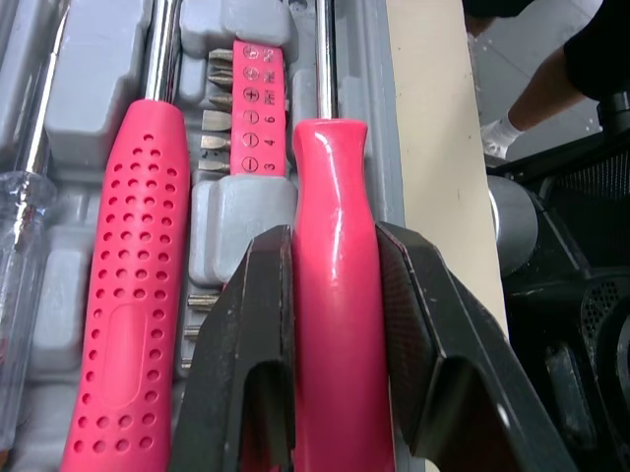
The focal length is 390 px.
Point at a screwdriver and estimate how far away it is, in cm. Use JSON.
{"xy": [119, 433], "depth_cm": 7.7}
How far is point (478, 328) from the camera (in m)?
0.061
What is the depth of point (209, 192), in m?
0.099
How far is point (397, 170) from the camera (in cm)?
11.4
